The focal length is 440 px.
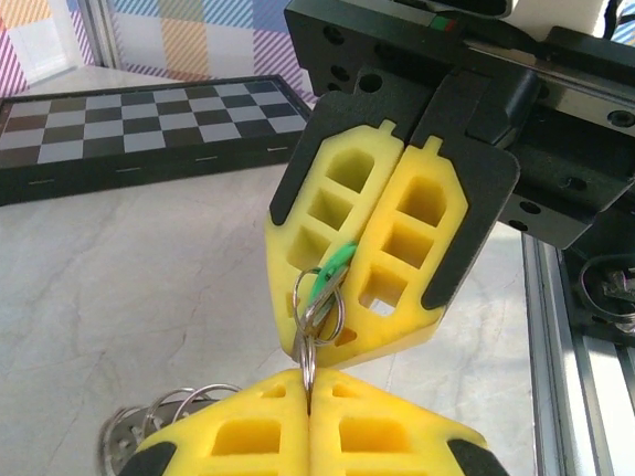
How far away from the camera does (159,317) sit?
0.318 m

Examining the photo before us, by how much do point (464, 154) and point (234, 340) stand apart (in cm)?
24.5

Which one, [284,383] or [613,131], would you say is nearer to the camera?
[284,383]

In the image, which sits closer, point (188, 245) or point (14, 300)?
point (14, 300)

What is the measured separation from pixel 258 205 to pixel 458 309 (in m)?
0.213

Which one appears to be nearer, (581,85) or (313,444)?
(313,444)

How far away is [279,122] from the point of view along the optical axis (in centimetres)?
49.9

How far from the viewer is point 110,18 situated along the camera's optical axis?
2.452ft

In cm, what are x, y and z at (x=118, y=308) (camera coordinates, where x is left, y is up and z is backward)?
(15.0, -5.3, -32.3)

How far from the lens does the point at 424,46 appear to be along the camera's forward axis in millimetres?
106

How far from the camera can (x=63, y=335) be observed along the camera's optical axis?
30.1 cm

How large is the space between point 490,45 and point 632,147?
0.045 metres

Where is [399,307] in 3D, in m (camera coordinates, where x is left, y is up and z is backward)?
(-0.019, -0.016, -0.103)

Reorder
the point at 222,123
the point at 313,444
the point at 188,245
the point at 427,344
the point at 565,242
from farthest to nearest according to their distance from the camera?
the point at 222,123 → the point at 188,245 → the point at 427,344 → the point at 565,242 → the point at 313,444

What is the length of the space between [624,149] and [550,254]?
1.043ft

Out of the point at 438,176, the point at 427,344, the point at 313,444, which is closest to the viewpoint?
the point at 313,444

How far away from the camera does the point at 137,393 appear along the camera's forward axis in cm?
27.0

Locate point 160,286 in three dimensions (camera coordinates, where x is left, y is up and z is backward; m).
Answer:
(0.125, -0.039, -0.343)

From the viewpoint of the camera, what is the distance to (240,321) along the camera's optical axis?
0.320 m

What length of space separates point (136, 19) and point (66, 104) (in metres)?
0.330

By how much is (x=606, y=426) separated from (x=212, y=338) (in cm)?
26.0

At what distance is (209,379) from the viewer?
28.1cm

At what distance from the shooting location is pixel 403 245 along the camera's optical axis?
108 millimetres
